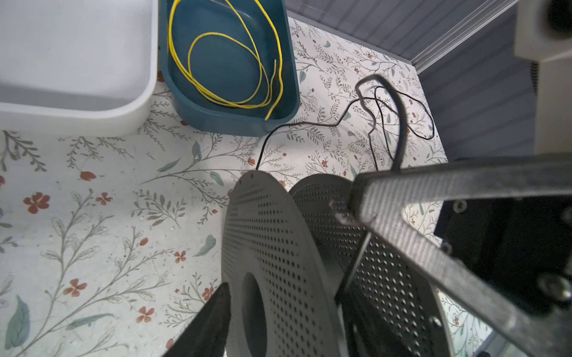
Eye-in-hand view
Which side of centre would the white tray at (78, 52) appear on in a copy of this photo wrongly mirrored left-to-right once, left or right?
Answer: right
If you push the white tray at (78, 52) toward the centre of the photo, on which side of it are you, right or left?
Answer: left
